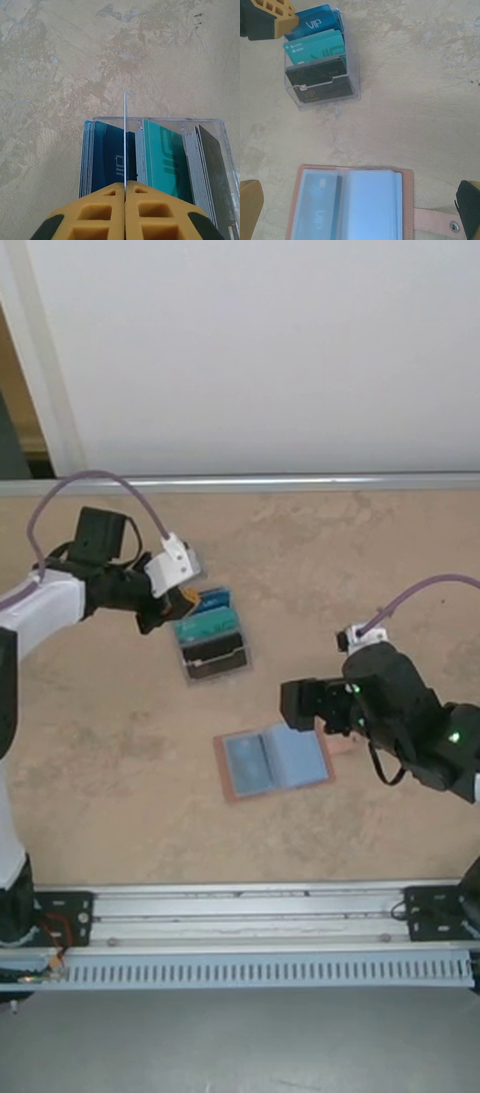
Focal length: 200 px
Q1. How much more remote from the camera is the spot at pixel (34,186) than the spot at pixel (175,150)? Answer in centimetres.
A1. 4.2cm

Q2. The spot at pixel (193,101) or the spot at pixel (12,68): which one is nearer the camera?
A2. The spot at pixel (193,101)

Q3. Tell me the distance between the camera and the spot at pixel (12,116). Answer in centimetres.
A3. 23.2cm

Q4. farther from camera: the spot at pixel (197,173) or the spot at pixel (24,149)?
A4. The spot at pixel (24,149)

